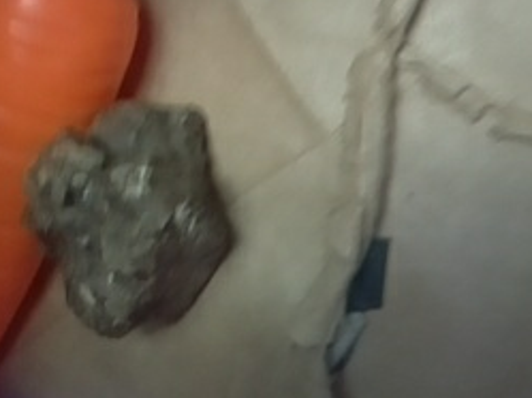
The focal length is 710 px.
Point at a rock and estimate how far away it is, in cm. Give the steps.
Pixel: (127, 204)
Endpoints: (102, 116), (153, 323)
Apparent size = √((153 − 102)² + (323 − 116)²) = 213 px
Physical size ≈ 3.8 cm
Distance = focal length × physical size ÷ apparent size = 710 × 3.8 ÷ 213 = 12.7 cm
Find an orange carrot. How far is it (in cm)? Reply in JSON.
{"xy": [45, 28], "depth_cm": 11.6}
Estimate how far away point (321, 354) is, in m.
0.132
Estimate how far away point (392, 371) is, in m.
0.130
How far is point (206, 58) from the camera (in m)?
0.134
